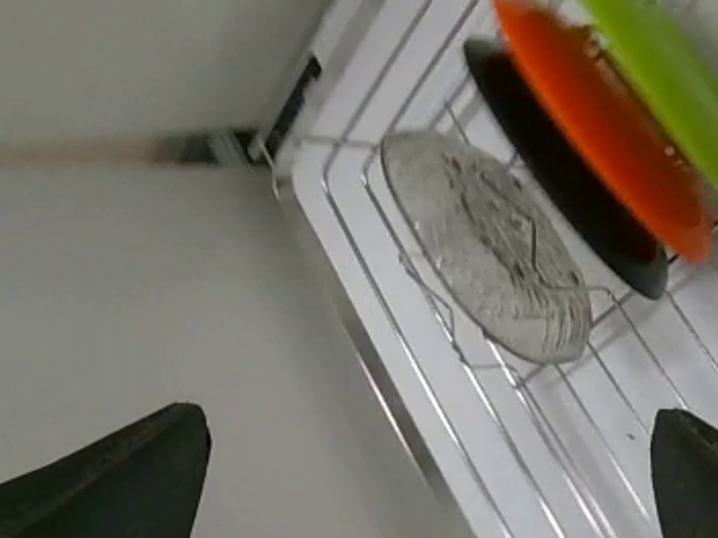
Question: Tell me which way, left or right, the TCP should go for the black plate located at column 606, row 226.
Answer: Right

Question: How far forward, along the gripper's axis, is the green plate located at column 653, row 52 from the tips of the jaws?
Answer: 6.9 in

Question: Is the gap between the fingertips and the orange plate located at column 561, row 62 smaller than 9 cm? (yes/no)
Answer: No

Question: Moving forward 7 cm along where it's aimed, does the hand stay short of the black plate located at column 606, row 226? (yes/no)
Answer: Yes

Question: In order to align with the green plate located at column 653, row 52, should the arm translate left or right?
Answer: Right

